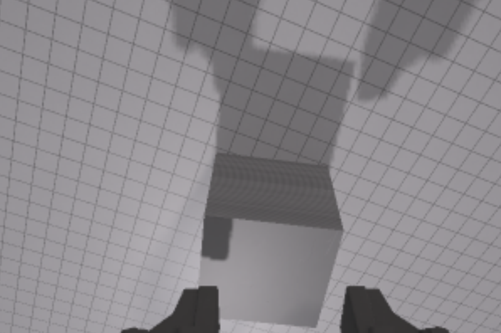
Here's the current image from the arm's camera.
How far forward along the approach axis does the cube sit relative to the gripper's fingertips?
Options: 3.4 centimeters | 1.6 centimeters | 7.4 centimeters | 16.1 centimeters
1.6 centimeters

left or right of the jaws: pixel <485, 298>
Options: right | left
right

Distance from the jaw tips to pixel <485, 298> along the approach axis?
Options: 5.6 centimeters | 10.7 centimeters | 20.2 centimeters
5.6 centimeters

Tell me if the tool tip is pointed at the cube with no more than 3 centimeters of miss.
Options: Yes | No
Yes

